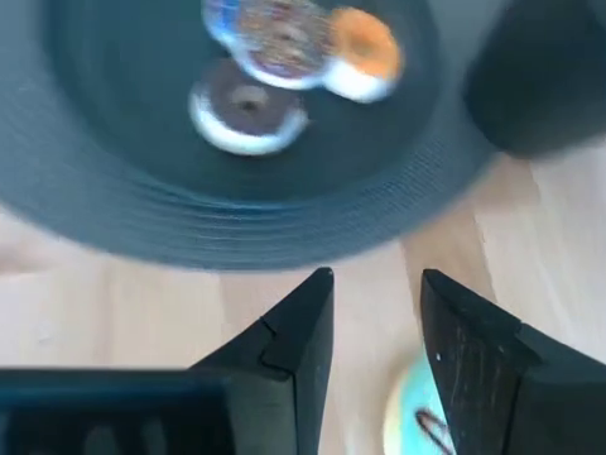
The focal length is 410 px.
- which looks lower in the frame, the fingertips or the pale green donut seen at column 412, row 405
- the pale green donut seen at column 412, row 405
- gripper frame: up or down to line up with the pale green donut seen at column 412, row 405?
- down
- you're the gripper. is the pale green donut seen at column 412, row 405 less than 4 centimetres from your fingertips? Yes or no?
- no
